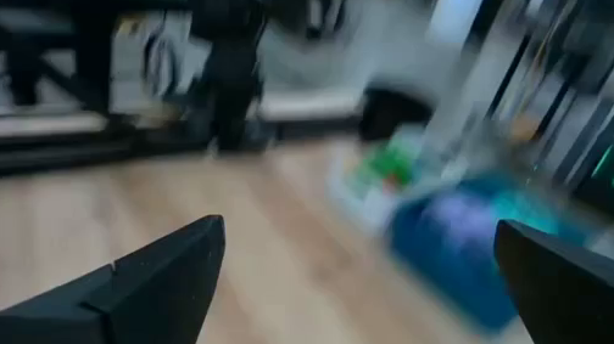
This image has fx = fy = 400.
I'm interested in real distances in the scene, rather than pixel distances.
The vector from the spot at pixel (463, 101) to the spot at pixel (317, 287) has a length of 338 cm.
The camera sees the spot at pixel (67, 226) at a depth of 45 cm.
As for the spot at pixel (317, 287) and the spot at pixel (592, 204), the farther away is the spot at pixel (592, 204).
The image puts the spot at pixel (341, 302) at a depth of 44 cm.
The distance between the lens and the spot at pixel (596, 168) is 261 cm.
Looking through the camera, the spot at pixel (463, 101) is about 344 cm away.
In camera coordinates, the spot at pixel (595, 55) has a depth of 251 cm.
